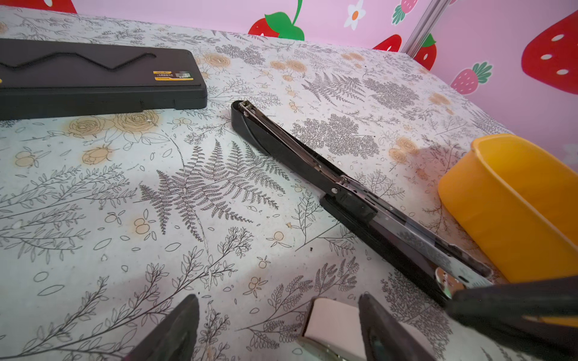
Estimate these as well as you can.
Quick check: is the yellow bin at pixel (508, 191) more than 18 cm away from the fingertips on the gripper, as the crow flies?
Yes.
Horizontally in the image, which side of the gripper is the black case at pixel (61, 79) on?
Left.
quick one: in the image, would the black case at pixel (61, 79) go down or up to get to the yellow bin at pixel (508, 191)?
Down.
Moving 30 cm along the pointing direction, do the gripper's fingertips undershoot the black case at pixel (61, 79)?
No.
